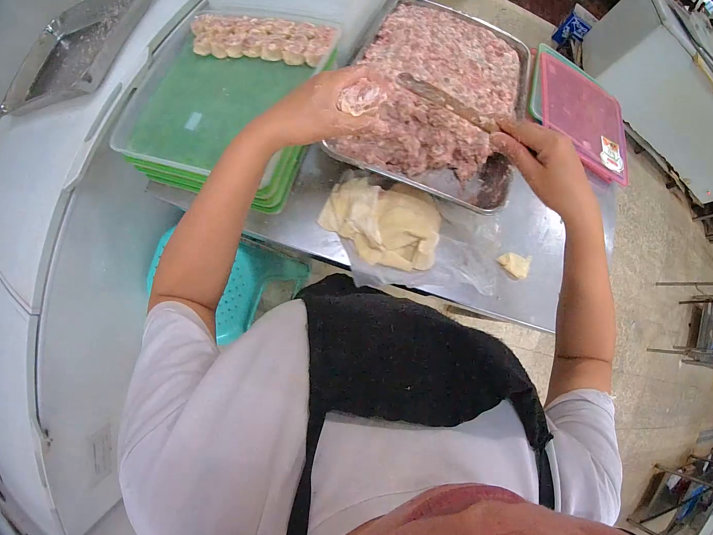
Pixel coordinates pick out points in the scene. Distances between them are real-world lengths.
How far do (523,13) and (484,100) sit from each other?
89.22 inches

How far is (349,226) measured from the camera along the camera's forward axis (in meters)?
0.52

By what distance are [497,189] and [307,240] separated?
34.1 cm

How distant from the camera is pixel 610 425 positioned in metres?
0.20

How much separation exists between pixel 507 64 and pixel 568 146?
0.43 meters

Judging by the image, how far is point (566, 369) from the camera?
0.31 meters

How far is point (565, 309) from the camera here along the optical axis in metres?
0.31

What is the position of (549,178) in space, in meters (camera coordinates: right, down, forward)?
(0.181, -0.084, 0.249)

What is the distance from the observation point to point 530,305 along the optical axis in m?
0.54

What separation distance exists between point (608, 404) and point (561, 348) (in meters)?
0.12

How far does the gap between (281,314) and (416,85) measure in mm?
241

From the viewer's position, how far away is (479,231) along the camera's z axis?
53.5cm

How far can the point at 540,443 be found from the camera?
7.61 inches

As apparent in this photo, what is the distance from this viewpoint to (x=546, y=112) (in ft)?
1.75

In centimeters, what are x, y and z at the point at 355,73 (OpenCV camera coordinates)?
(-0.5, -18.5, 26.1)

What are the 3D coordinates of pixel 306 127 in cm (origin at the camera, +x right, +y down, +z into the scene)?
(-4.9, -12.8, 26.9)

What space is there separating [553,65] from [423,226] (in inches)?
23.38

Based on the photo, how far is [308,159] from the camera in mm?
539
